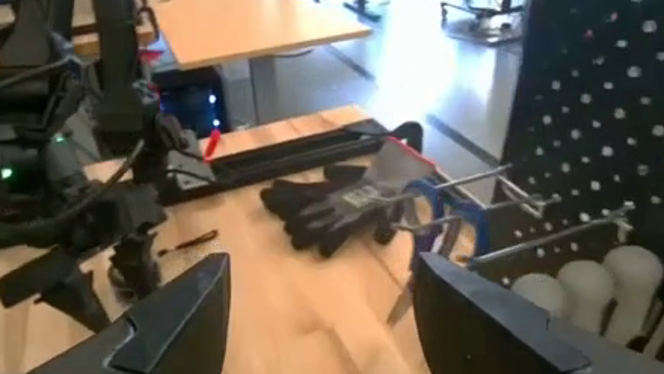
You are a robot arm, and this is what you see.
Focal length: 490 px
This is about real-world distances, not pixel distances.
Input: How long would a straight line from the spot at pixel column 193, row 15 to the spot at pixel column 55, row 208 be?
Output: 199.5 cm
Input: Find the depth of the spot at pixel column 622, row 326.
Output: 26.6 cm
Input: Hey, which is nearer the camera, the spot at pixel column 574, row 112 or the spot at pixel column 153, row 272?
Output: the spot at pixel column 574, row 112
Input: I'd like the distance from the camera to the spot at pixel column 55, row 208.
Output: 41.9 cm
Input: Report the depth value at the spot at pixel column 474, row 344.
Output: 7.9 cm
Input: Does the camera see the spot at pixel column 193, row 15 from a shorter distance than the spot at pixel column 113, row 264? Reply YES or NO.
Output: NO
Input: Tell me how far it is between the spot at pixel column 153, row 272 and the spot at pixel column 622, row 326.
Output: 43.6 cm
